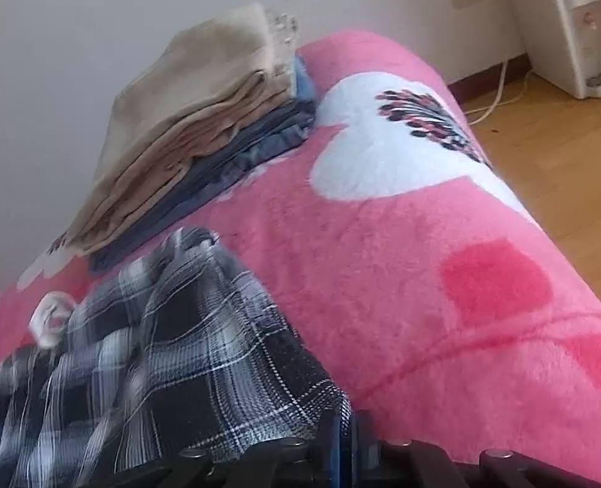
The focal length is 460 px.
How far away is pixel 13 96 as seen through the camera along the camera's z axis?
1115 mm

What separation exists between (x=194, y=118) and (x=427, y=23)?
1.115 metres

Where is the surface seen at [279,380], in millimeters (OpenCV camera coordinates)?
(-8, 49, 161)

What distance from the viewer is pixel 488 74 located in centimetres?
126.7

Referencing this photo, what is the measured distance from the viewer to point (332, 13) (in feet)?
3.777

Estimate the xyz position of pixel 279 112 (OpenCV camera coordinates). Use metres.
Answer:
(-0.017, -0.099, 0.339)

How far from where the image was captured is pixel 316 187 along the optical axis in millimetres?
281

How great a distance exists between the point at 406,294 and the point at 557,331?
0.208 ft

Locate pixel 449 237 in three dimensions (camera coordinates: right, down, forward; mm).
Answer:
(66, -4, 200)

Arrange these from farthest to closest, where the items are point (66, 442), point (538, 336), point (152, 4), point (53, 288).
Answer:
point (152, 4), point (53, 288), point (66, 442), point (538, 336)

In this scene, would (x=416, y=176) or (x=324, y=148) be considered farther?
(x=324, y=148)

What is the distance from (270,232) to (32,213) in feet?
4.543

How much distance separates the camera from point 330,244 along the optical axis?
0.235m

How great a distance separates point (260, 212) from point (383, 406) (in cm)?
17.2

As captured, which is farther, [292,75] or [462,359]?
[292,75]

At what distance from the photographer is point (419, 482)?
0.247ft

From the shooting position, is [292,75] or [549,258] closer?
[549,258]

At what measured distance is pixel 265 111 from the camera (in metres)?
0.335

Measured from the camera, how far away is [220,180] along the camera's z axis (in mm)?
361

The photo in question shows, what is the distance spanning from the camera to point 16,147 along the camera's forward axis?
47.54 inches

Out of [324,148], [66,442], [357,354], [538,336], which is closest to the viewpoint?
[538,336]

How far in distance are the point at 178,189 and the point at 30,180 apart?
3.965 feet

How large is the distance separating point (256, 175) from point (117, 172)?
108 millimetres
